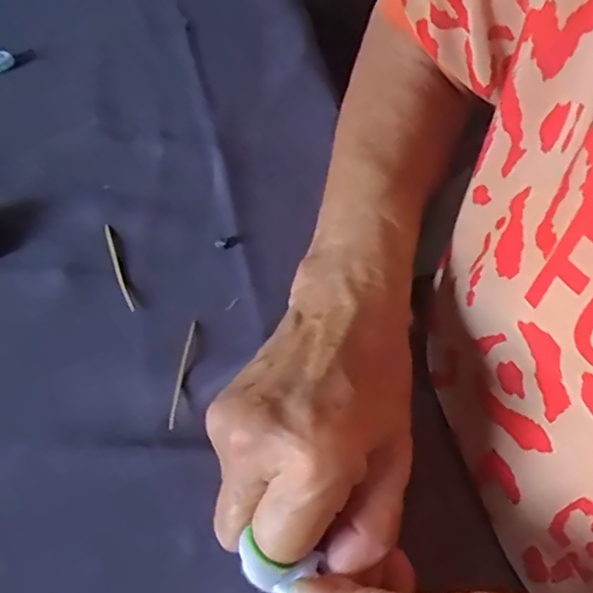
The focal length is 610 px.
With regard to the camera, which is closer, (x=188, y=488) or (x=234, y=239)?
(x=188, y=488)

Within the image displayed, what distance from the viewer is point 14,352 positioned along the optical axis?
0.29 m

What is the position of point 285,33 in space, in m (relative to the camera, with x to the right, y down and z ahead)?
(-0.008, -0.189, 0.439)

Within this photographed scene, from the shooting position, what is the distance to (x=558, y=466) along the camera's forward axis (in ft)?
0.74

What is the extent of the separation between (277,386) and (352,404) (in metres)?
0.03

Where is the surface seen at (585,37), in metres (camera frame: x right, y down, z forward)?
(0.090, -0.081, 0.186)

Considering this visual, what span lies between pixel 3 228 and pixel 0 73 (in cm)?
14.2

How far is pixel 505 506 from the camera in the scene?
0.830 feet

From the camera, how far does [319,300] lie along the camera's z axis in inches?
9.39

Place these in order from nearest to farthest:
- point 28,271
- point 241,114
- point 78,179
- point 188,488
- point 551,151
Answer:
point 551,151 → point 188,488 → point 28,271 → point 78,179 → point 241,114

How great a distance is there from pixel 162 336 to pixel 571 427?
0.613 ft

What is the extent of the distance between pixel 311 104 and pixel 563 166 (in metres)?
0.23

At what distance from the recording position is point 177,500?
254mm

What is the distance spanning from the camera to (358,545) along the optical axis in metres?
0.21

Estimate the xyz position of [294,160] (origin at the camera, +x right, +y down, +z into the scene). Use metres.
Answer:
(-0.001, -0.082, 0.369)

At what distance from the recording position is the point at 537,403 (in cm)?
23.0

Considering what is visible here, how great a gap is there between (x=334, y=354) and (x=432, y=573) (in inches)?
4.63

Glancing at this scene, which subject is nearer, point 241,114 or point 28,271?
point 28,271

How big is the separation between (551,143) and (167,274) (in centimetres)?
20.0

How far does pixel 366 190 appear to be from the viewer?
0.863ft

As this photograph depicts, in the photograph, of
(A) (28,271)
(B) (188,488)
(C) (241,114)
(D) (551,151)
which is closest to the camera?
(D) (551,151)

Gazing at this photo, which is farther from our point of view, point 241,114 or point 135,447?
point 241,114

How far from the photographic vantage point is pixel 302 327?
0.23 meters
